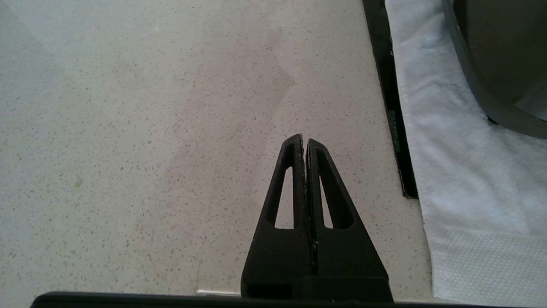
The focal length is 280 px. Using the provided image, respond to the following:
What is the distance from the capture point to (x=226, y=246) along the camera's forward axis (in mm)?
295

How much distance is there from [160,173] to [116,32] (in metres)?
0.343

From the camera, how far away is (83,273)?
0.288m

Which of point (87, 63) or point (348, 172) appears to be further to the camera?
point (87, 63)

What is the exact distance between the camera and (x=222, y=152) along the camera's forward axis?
0.359 meters

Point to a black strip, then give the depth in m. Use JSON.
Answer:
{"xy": [389, 107], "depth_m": 0.382}

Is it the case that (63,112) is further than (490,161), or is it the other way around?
(63,112)

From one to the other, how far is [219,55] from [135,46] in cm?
16.0

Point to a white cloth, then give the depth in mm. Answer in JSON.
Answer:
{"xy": [453, 150], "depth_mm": 338}

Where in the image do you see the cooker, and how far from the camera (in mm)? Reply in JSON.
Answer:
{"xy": [500, 64], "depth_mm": 347}

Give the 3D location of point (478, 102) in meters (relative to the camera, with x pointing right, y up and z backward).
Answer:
(0.246, 0.067, -0.333)

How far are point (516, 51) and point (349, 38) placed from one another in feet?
0.738

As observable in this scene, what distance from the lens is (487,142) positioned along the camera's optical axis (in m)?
0.339

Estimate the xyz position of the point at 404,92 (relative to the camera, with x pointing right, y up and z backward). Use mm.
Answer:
(184, 93, -392)

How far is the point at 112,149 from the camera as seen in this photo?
37.1 centimetres

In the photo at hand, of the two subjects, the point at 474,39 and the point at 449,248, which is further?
the point at 474,39

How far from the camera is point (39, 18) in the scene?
22.04 inches

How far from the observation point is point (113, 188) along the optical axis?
34.0cm

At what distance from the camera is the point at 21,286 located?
0.285 metres

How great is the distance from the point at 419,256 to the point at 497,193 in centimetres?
12.1
